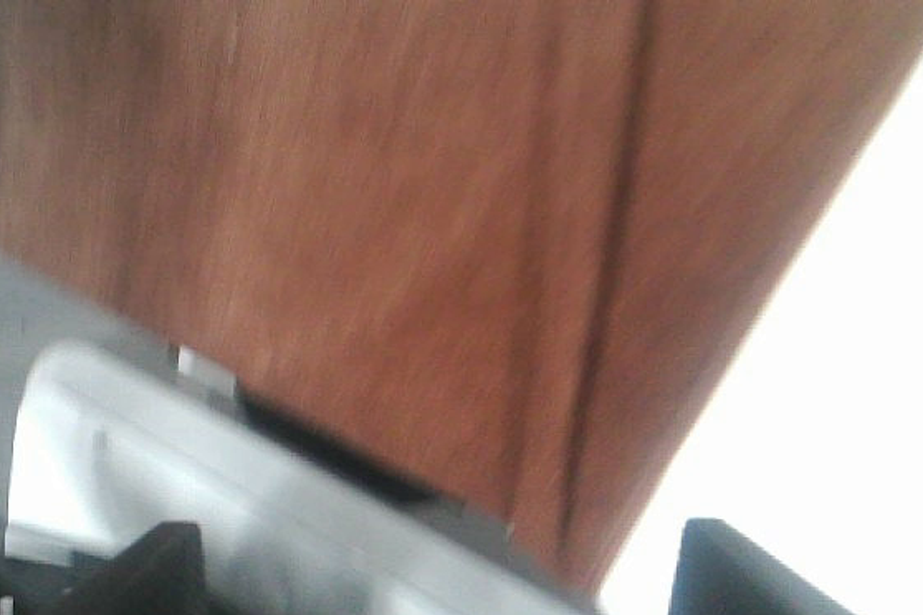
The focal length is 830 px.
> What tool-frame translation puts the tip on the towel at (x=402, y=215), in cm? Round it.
left 1, up 4 and forward 9
